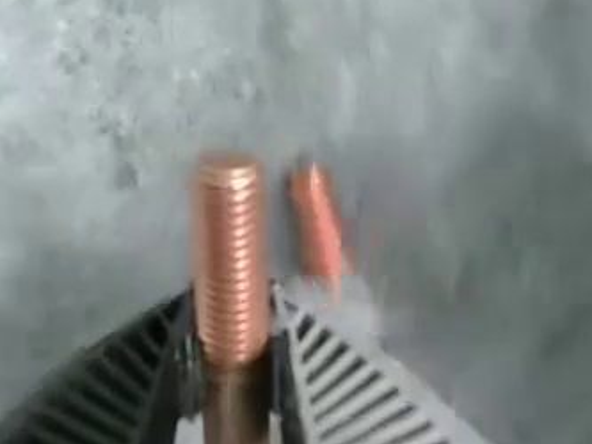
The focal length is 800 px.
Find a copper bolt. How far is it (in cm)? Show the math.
Position in the image: (310, 185)
Endpoints: (304, 162), (332, 292)
Size in the image = √((332 - 304)² + (292 - 162)²) = 133 px
Actual size ≈ 3.1 cm
Distance from the camera = focal length · actual size / size in the image = 800 · 3.1 / 133 = 18.6 cm
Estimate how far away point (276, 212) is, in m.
0.18
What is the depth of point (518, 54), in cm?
17.2
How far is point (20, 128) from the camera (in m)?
0.18
